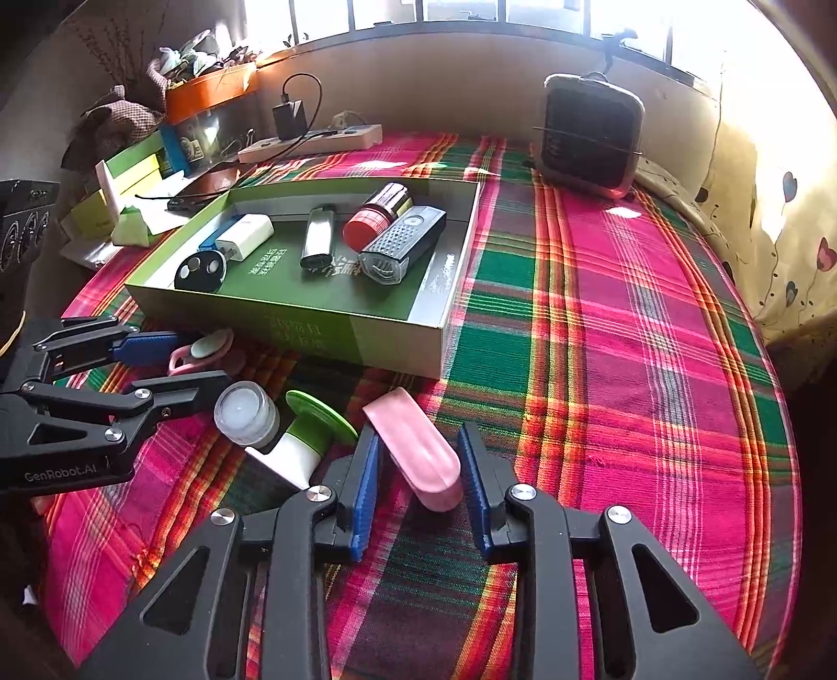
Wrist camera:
Confirm or deny: the pink cap is wider than 4 centimeters. Yes or no?
Answer:
No
